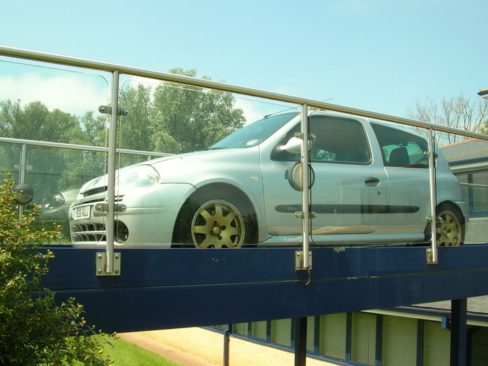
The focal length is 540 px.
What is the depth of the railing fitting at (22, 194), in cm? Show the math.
Endpoints: (23, 183), (23, 205)
Actual size ≈ 19.9 cm
Size in the image = 205 − 183 = 22 px
Distance = focal length × actual size / size in the image = 540 × 19.9 / 22 = 488.5 cm
